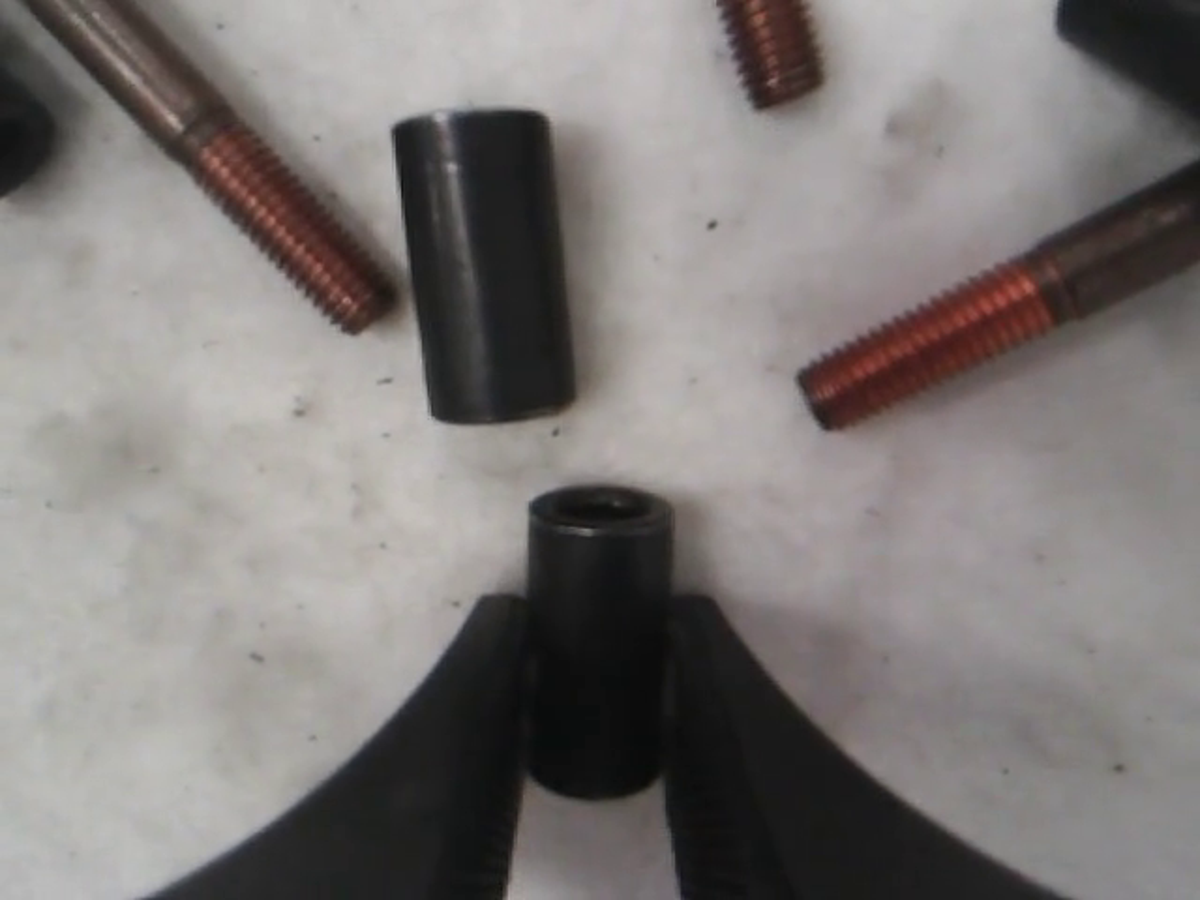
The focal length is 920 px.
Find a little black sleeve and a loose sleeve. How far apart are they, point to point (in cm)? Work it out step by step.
Little black sleeve: at (597, 565), depth ~ 10.4 cm
Loose sleeve: at (484, 263), depth ~ 10.0 cm
Gap in the image plane ~ 3.6 cm
Depth gap = 10.4 - 10.0 = 0.4 cm
Total distance = sqrt(gap in the image plane**2 + depth gap**2) = sqrt(3.6**2 + 0.4**2) = 3.6 cm
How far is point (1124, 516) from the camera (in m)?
0.11
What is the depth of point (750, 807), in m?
0.07
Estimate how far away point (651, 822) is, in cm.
12.7
